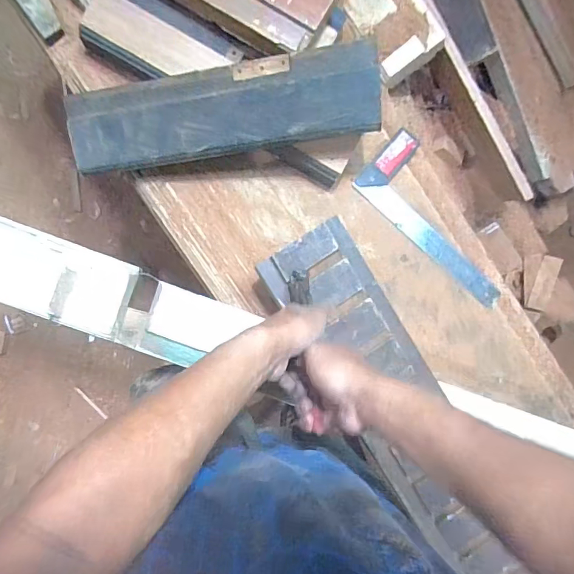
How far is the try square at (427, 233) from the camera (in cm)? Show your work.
Edges: (366, 163), (499, 296)
True size ≈ 30.7 cm
Apparent size = √((499 − 366)² + (296 − 163)²) = 188 px
Focal length ≈ 450 px
Distance = focal length × true size / apparent size = 450 × 30.7 / 188 = 73.5 cm
